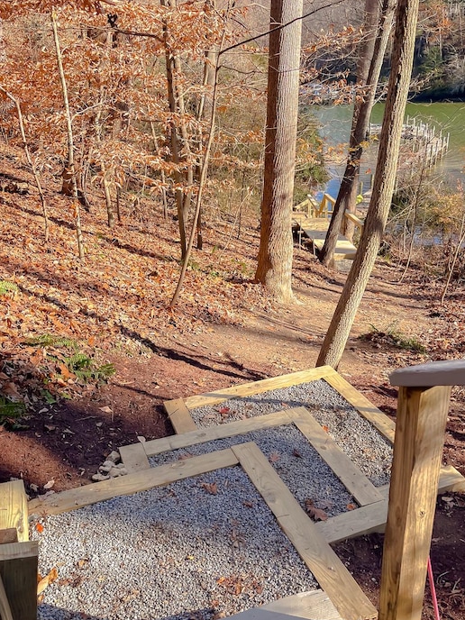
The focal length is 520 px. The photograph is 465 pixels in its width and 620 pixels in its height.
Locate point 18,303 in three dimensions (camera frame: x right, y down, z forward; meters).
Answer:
(-2.30, -0.07, 5.56)

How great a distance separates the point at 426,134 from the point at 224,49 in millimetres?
10247

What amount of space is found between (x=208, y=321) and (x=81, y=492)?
160 inches

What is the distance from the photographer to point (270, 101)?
7.95m

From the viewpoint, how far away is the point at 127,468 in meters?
3.47

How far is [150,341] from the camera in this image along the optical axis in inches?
230

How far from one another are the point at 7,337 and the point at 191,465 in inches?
92.1

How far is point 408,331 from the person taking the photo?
27.5ft

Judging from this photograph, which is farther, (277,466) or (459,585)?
(277,466)

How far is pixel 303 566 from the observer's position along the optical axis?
2.62 metres

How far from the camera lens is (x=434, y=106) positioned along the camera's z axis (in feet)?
92.9

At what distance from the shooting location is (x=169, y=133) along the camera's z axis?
794cm

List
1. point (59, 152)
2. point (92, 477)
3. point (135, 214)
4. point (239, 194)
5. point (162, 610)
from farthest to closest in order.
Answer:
point (239, 194)
point (135, 214)
point (59, 152)
point (92, 477)
point (162, 610)

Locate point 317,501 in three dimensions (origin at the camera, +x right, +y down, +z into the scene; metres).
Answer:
(0.54, 1.21, 3.22)

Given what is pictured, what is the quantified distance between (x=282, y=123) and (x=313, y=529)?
645 cm

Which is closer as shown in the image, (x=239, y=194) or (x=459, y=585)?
(x=459, y=585)

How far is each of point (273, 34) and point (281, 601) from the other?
24.6 feet

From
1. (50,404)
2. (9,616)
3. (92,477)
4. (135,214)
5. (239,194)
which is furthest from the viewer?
(239,194)

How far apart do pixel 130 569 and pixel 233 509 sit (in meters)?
0.71

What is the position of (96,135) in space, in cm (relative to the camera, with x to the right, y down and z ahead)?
(-190, -243, 736)

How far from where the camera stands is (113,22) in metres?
6.76

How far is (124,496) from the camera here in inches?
124

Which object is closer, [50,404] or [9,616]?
[9,616]
